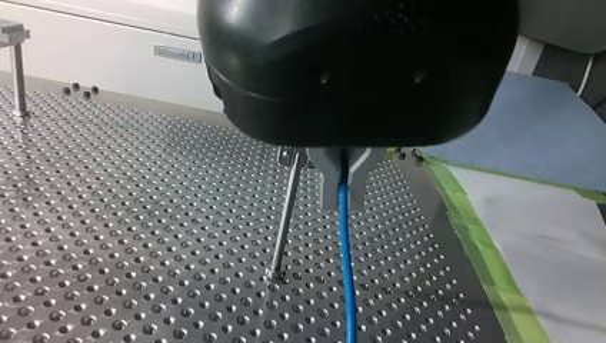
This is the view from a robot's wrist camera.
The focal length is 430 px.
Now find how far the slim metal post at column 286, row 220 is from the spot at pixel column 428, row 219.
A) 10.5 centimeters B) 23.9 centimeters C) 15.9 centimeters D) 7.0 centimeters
B)
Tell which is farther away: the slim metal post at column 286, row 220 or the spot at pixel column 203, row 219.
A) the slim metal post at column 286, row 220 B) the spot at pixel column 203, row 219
B)
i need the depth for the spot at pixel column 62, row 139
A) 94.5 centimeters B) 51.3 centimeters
B)
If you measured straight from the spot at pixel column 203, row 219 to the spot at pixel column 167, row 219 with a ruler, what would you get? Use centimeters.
3.3 centimeters
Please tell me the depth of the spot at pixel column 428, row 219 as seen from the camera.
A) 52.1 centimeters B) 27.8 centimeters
A)
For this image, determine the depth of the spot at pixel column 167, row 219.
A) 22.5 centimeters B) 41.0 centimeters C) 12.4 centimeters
B)
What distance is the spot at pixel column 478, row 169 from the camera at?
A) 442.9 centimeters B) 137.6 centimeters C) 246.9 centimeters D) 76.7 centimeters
D)
